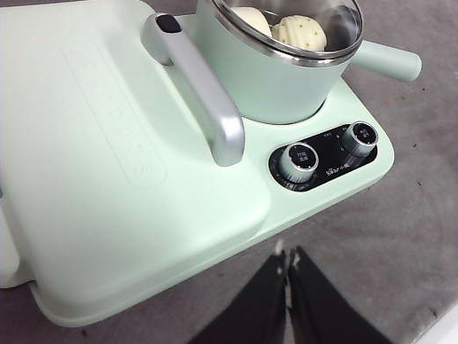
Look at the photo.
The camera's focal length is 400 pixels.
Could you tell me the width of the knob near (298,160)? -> about 0.03 metres
